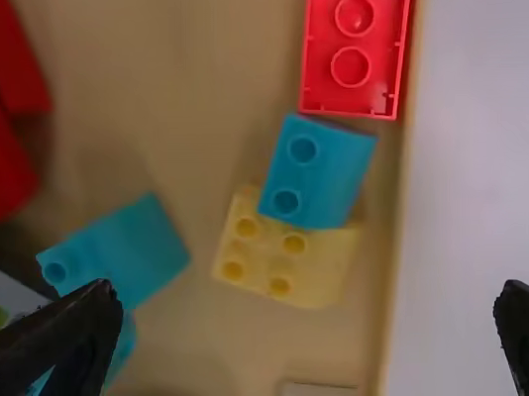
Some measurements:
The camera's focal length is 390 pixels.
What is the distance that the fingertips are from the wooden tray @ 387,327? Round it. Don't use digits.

eight centimetres

